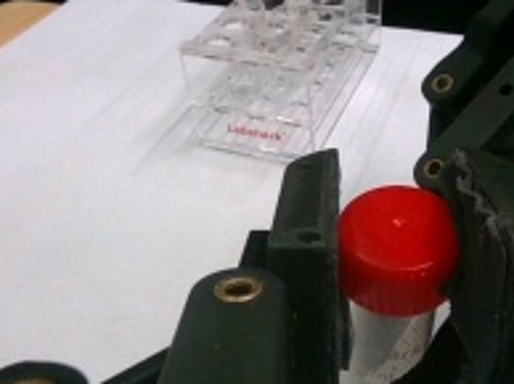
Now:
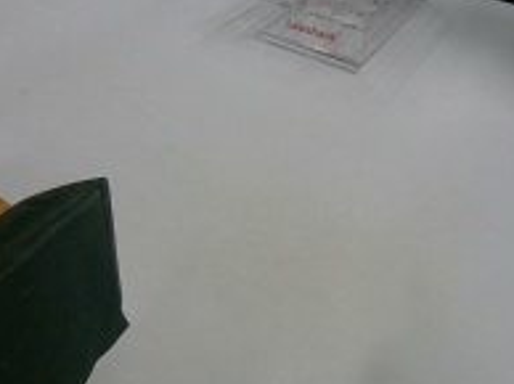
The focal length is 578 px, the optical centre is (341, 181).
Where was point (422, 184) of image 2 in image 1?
hidden
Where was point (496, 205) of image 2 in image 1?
hidden
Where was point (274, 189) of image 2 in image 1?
hidden
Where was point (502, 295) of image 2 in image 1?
out of view
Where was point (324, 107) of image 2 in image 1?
hidden
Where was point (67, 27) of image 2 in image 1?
out of view
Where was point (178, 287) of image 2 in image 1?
out of view
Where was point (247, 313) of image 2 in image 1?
out of view
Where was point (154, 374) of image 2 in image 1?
out of view
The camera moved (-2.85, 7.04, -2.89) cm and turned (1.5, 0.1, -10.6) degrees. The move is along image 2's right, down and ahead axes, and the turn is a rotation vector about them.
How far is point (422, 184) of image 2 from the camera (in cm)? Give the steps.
Match in image 1: hidden, so can't triangulate
Depth by eye ≈ 30.9 cm
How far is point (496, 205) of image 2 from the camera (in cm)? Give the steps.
Match in image 1: hidden, so can't triangulate
Depth by eye ≈ 30.4 cm
